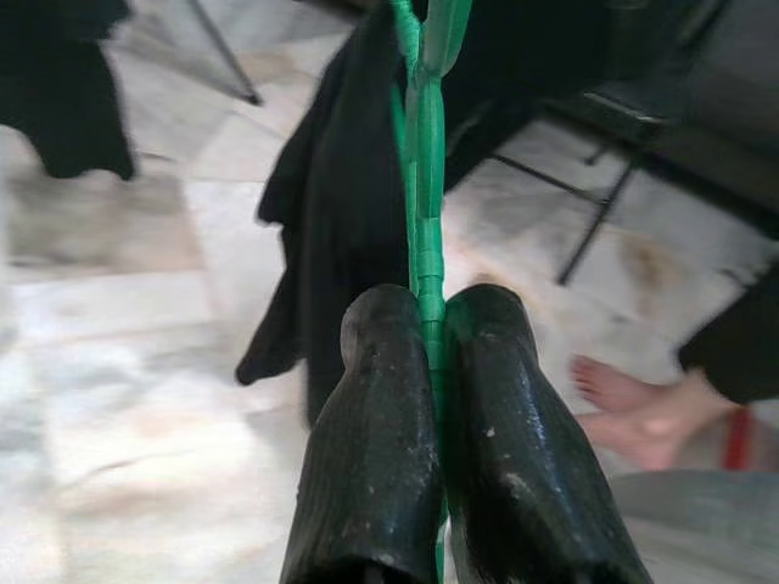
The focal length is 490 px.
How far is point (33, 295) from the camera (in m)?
0.81
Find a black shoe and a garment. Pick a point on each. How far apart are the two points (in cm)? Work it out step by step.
Black shoe: at (387, 410), depth ≈ 6.1 cm
Garment: at (737, 374), depth ≈ 60.0 cm
Offset in the image plane ≈ 44.3 cm
Depth offset = 60.0 − 6.1 = 53.9 cm
Total distance = √(offset in the image plane² + depth offset²) = √(44.3² + 53.9²) = 69.8 cm
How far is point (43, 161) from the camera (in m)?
0.83
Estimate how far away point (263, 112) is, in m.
1.12
